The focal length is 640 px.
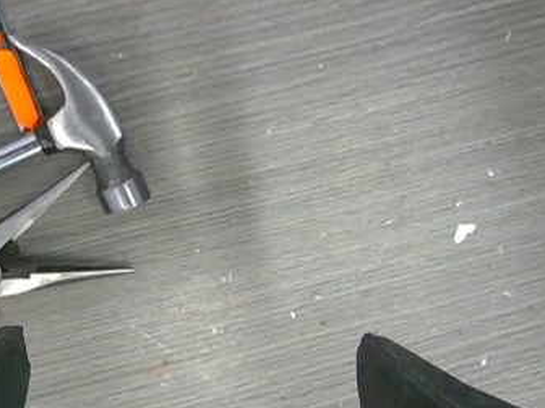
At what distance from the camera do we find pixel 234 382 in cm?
27.3

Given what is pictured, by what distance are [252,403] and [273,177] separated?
0.329 feet

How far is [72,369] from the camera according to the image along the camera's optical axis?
25.5 centimetres

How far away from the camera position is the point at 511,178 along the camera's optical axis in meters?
0.290

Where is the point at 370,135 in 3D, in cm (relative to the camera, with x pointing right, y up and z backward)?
(4.0, 2.8, -27.2)

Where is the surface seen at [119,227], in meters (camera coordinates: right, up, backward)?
(-0.062, -0.009, -0.253)

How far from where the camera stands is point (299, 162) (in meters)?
0.267

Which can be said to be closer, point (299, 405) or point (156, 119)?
point (156, 119)

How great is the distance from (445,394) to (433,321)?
0.193 m

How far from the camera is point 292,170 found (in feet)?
0.875

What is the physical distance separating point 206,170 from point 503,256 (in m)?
0.139

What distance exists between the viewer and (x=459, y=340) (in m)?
0.295

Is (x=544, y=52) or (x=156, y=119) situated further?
(x=544, y=52)

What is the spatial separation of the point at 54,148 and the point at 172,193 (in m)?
0.050

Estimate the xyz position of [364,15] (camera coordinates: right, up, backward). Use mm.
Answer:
(35, 74, -265)

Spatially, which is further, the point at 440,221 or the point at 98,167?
the point at 440,221

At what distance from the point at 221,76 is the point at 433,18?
0.089 metres

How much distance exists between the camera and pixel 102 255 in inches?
9.96

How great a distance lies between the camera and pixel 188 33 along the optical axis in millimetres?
250

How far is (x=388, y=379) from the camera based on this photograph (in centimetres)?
12.4

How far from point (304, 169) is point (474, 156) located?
0.075 metres
